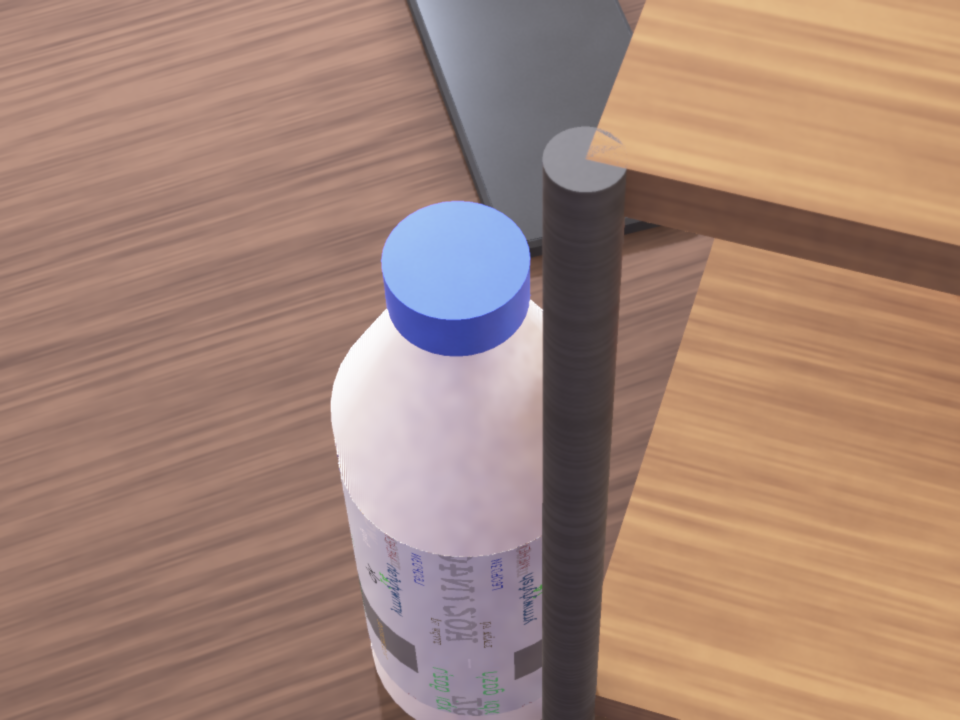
Taking depth into account, the point at x=800, y=477 and the bottle at x=449, y=468 are 7.7 cm apart.
Along the camera's viewing axis, the bottle at x=449, y=468 is 39.4 cm out.
The distance from the point at x=208, y=93 to the point at x=343, y=528 is 17.9 cm.
The photo places the point at x=487, y=434 at a depth of 39.0 cm.
Looking through the camera, the point at x=208, y=93 is about 63.5 cm away.
Given the point at x=334, y=414 and the point at x=343, y=528, the farther one from the lens is the point at x=343, y=528.
Of the point at x=465, y=706 and the point at x=800, y=477, the one with the larger depth is the point at x=465, y=706.
The photo places the point at x=485, y=398 at a depth of 38.6 cm.
